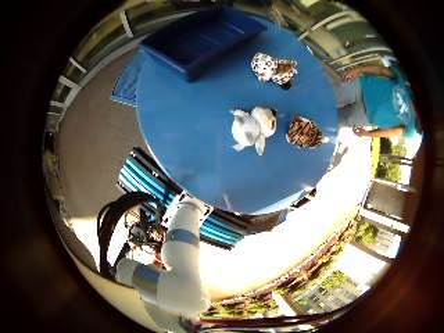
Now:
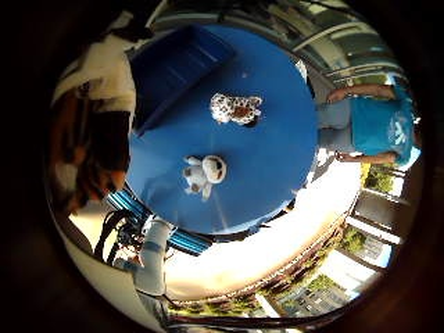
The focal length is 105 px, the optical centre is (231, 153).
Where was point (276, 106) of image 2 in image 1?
[302, 75]
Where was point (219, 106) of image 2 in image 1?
[265, 60]
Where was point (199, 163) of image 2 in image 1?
[247, 114]
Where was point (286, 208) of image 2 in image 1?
[309, 196]
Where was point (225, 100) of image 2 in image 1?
[268, 56]
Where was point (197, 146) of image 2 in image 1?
[239, 101]
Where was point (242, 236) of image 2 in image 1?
[269, 225]
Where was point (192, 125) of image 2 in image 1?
[234, 81]
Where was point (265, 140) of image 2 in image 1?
[300, 103]
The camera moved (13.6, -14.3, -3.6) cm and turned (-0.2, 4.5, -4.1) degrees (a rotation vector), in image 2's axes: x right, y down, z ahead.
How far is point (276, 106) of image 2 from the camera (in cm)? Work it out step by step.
Same point in image 1: (302, 75)
Lens distortion: too large to triangulate
Estimated depth: about 43.3 cm
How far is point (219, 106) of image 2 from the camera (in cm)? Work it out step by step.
Same point in image 1: (265, 60)
Lens distortion: too large to triangulate
Estimated depth: about 28.5 cm
